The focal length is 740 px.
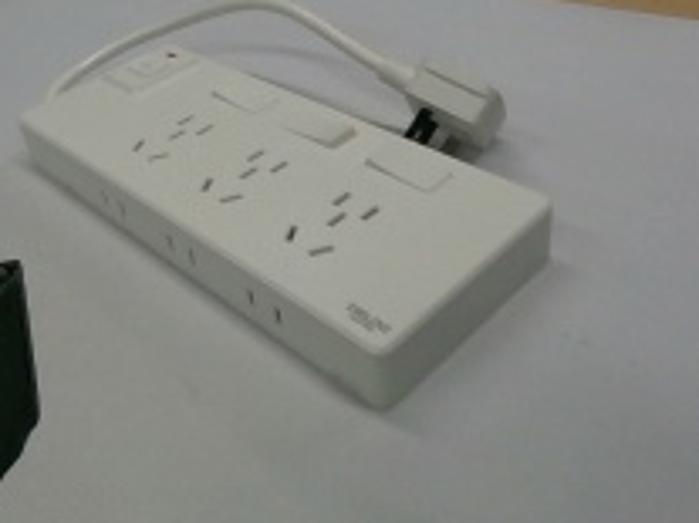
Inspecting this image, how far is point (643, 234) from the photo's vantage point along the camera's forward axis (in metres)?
0.260

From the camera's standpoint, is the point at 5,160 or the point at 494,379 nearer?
the point at 494,379

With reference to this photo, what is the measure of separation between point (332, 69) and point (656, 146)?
15.9 centimetres

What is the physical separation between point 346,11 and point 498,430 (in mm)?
293

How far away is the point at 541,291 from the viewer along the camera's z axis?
24.3cm

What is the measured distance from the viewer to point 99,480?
0.652ft

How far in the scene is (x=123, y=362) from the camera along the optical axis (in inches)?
9.08

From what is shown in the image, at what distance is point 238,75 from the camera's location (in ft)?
1.049

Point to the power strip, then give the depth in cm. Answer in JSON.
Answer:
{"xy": [292, 224], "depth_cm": 23.8}

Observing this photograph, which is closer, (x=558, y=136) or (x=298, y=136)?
(x=298, y=136)

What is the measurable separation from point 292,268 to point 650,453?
110mm

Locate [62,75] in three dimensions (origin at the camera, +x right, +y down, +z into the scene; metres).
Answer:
(-0.147, -0.095, 0.363)

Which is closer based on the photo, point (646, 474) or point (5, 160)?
point (646, 474)

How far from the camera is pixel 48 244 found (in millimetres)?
279

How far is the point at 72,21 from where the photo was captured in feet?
1.467

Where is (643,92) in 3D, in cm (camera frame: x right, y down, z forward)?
(13.0, -7.5, 33.1)

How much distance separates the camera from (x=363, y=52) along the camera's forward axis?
30.8 centimetres

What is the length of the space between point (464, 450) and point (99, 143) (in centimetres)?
18.6
